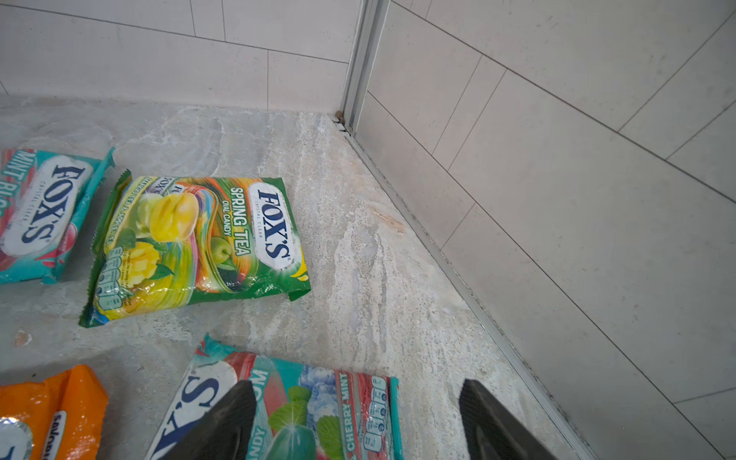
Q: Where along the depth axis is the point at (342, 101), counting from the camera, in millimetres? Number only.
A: 513
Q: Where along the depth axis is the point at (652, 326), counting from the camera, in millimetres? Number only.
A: 215
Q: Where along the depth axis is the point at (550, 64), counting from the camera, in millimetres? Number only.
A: 246
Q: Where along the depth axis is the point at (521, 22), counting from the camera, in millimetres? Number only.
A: 261
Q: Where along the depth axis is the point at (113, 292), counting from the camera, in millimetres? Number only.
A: 166
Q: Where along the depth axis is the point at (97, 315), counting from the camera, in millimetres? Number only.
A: 162
